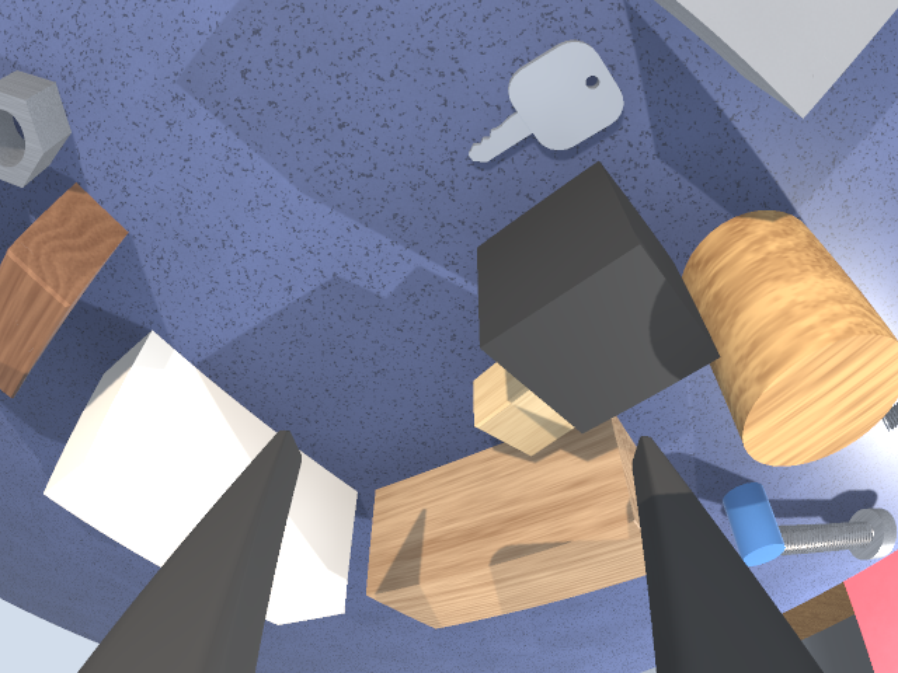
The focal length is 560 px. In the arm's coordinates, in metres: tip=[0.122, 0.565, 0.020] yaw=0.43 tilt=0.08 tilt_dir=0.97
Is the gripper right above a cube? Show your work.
Cube: at (588, 304)
Where the gripper would land: (462, 239)
Offset right in the image: about 0.032 m
Offset up in the image: about 0.010 m (as if seen from straight overhead; perspective puts the point's pixel below the landing spot)
Image right, in the arm's axes = (cos(yaw), sin(yaw)) = (cos(0.43), sin(0.43)) = (0.909, 0.417)
Image up, in the arm's axes = (-sin(yaw), cos(yaw)) = (-0.417, 0.909)
Move = offset right * image right + offset up * image up = 0.032 * (0.909, 0.417) + 0.010 * (-0.417, 0.909) = (0.025, 0.022) m
New position = tip + move = (0.122, 0.565) + (0.025, 0.022) = (0.147, 0.587) m
Length of the move = sqrt(0.025^2 + 0.022^2) = 0.033 m
Lined up (within 0.02 m)? 0.033 >= 0.02, so no
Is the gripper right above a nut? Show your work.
Nut: at (3, 135)
Where the gripper would land: (462, 239)
Offset right in the image: about -0.156 m
Offset up in the image: about 0.064 m
Image right, in the arm's axes = (cos(yaw), sin(yaw)) = (cos(0.43), sin(0.43)) = (0.909, 0.417)
Image up, in the arm's axes = (-sin(yaw), cos(yaw)) = (-0.417, 0.909)
Move = offset right * image right + offset up * image up = -0.156 * (0.909, 0.417) + 0.064 * (-0.417, 0.909) = (-0.168, -0.007) m
New position = tip + move = (0.122, 0.565) + (-0.168, -0.007) = (-0.046, 0.558) m
Length of the move = sqrt((-0.168)^2 + (-0.007)^2) = 0.168 m
Lined up (within 0.02 m)? 0.168 >= 0.02, so no
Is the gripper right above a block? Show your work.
Block: at (514, 412)
Where the gripper would land: (462, 239)
Offset right in the image: about 0.016 m
Offset up in the image: about -0.057 m
Image right, in the arm's axes = (cos(yaw), sin(yaw)) = (cos(0.43), sin(0.43)) = (0.909, 0.417)
Image up, in the arm's axes = (-sin(yaw), cos(yaw)) = (-0.417, 0.909)
Move = offset right * image right + offset up * image up = 0.016 * (0.909, 0.417) + (-0.057) * (-0.417, 0.909) = (0.038, -0.045) m
New position = tip + move = (0.122, 0.565) + (0.038, -0.045) = (0.160, 0.520) m
Length of the move = sqrt(0.038^2 + (-0.045)^2) = 0.059 m
Lined up (within 0.02 m)? 0.059 >= 0.02, so no
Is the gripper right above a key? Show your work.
Key: at (556, 101)
Where the gripper would land: (462, 239)
Offset right in the image: about 0.028 m
Offset up in the image: about 0.047 m
Image right, in the arm's axes = (cos(yaw), sin(yaw)) = (cos(0.43), sin(0.43)) = (0.909, 0.417)
Image up, in the arm's axes = (-sin(yaw), cos(yaw)) = (-0.417, 0.909)
Move = offset right * image right + offset up * image up = 0.028 * (0.909, 0.417) + 0.047 * (-0.417, 0.909) = (0.006, 0.054) m
New position = tip + move = (0.122, 0.565) + (0.006, 0.054) = (0.128, 0.619) m
Length of the move = sqrt(0.006^2 + 0.054^2) = 0.054 m
Lined up (within 0.02 m)? 0.054 >= 0.02, so no
